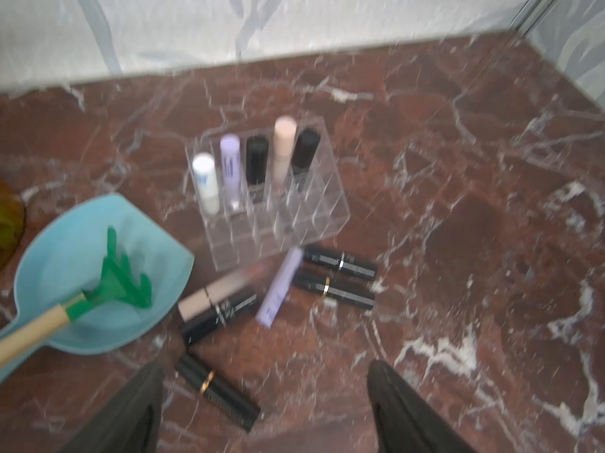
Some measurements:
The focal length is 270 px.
For the quickest grab of the blue dustpan near [60, 264], should the gripper parked at the right or left edge of the picture be used?
1) right
2) left
2)
If the blue dustpan near [60, 264] is the target, is a leftward correction in the camera view the wrong move?
1) no
2) yes
1)
